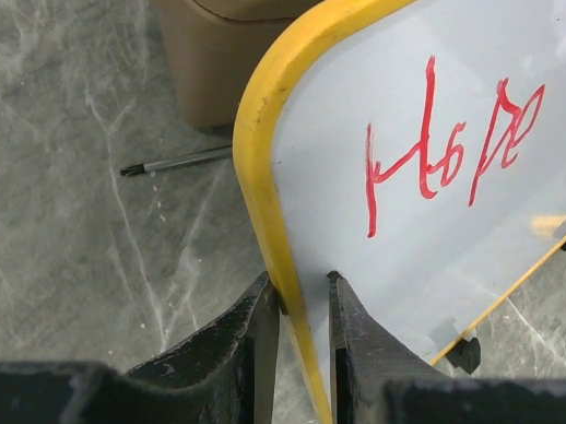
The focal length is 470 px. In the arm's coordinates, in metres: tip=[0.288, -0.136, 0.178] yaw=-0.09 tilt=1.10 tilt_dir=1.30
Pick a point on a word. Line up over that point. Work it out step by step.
Word: pixel (376, 177)
Where the gripper would land: (228, 301)
Gap right in the picture ≈ 0.008 m
Gap up in the picture ≈ 0.027 m
Picture right, in the arm's axes = (cos(yaw), sin(yaw)) = (cos(-0.09), sin(-0.09)) = (0.996, -0.090)
Picture up, in the arm's axes = (-sin(yaw), cos(yaw)) = (0.090, 0.996)
Move = gap right × picture right + gap up × picture up = 0.008 × (0.996, -0.090) + 0.027 × (0.090, 0.996) = (0.010, 0.026) m
New position = tip + move = (0.288, -0.136) + (0.010, 0.026) = (0.298, -0.110) m
Length of the move = √(0.010² + 0.026²) = 0.028 m
Lined up already (within 0.02 m)? 0.028 ≥ 0.02, so no
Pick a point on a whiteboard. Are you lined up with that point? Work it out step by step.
Whiteboard: pixel (508, 46)
Where the gripper would land: (228, 301)
Gap right in the picture ≈ 0.041 m
Gap up in the picture ≈ 0.064 m
Picture right, in the arm's axes = (cos(yaw), sin(yaw)) = (cos(-0.09), sin(-0.09)) = (0.996, -0.090)
Picture up, in the arm's axes = (-sin(yaw), cos(yaw)) = (0.090, 0.996)
Move = gap right × picture right + gap up × picture up = 0.041 × (0.996, -0.090) + 0.064 × (0.090, 0.996) = (0.047, 0.060) m
New position = tip + move = (0.288, -0.136) + (0.047, 0.060) = (0.335, -0.076) m
Length of the move = √(0.047² + 0.060²) = 0.076 m
Lined up (within 0.02 m)? 0.076 ≥ 0.02, so no
